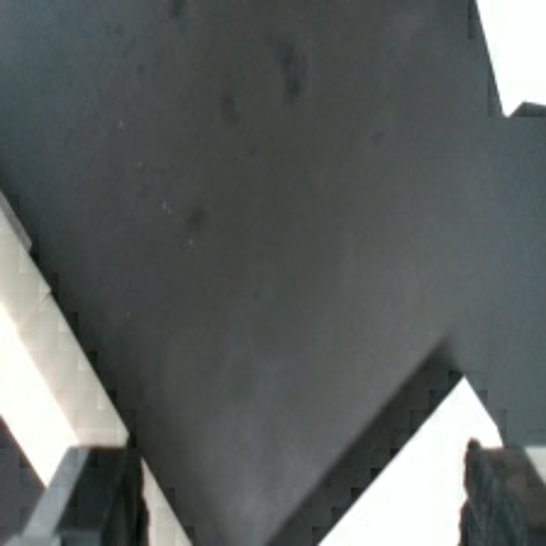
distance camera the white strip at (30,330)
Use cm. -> Close to 17.1 centimeters.
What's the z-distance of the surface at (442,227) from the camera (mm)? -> Close to 193 millimeters.
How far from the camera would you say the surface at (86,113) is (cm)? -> Somewhere near 17.7 centimeters.
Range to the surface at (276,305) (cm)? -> Close to 19.6 centimeters.
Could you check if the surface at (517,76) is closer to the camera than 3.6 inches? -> No
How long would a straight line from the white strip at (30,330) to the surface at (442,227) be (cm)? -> I get 19.5 centimeters.
